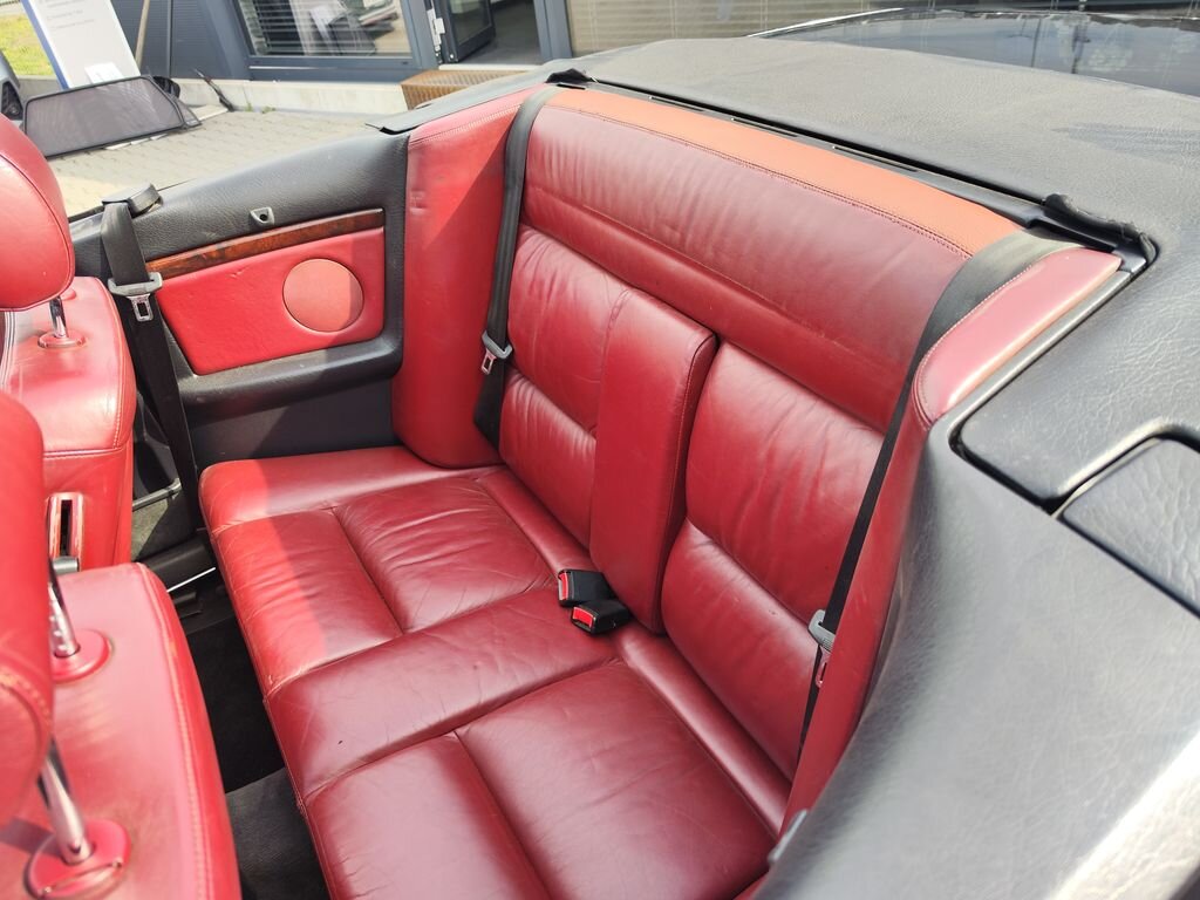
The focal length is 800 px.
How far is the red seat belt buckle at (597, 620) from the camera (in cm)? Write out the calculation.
Endpoints: (572, 622), (630, 612)
Real span ~ 8.5 cm
Span in pixels = sqrt((630 - 572)**2 + (622 - 612)**2) = 59 px
Distance = focal length * real span / span in pixels = 800 * 8.5 / 59 = 115.3 cm
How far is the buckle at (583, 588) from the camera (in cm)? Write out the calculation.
Endpoints: (557, 591), (613, 591)
Real span ~ 8.4 cm
Span in pixels = 613 - 557 = 56 px
Distance = focal length * real span / span in pixels = 800 * 8.4 / 56 = 120.0 cm
